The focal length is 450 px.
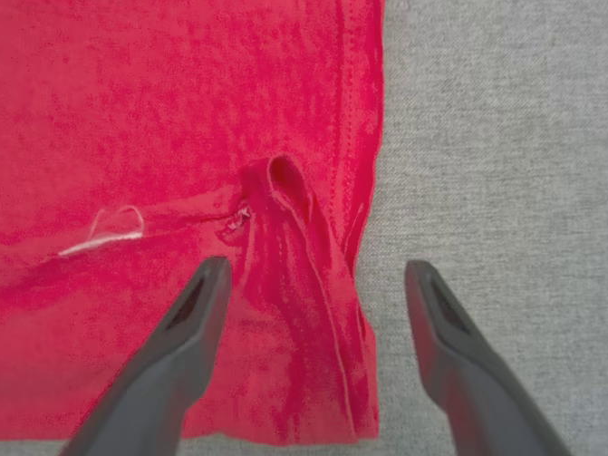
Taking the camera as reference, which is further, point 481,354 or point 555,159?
point 555,159

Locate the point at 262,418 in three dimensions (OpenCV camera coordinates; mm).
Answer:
(-13, 57, 134)

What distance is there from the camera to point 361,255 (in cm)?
14.2

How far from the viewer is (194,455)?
0.135 meters

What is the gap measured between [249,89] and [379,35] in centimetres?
4.7

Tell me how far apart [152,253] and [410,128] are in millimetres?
92

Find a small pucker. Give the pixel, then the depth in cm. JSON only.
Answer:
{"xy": [278, 178], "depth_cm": 13.9}

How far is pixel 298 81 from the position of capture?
148mm

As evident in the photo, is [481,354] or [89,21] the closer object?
[481,354]

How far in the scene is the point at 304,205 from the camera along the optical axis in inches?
5.36

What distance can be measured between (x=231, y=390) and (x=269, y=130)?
8.3 centimetres

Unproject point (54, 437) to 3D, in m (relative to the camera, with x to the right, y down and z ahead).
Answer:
(-0.078, 0.065, 0.136)

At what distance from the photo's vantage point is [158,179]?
14.4 centimetres

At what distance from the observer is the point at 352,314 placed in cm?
13.4

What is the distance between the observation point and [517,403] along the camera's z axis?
69mm

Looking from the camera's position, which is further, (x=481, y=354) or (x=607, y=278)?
(x=607, y=278)

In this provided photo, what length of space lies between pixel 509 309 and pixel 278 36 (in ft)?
0.382

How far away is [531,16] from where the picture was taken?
15.1 cm
